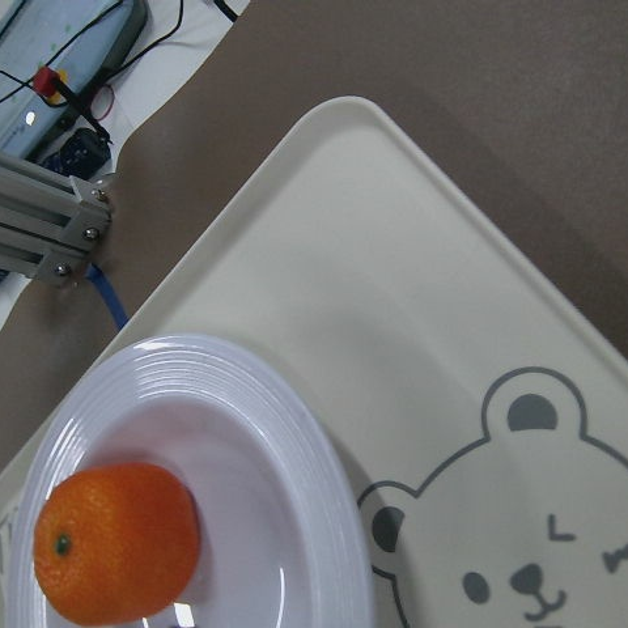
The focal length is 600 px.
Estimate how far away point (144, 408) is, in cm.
30.0
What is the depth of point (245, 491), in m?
0.273
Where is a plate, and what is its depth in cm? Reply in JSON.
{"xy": [216, 438], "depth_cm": 28.3}
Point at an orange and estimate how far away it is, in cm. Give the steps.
Pixel: (115, 550)
Edges: (34, 555), (197, 533)
Size in the image = sqrt((197 - 34)^2 + (555 - 533)^2) = 164 px
Physical size: about 6.9 cm
Distance = focal length * physical size / size in the image = 600 * 6.9 / 164 = 25.2 cm
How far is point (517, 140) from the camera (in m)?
0.235
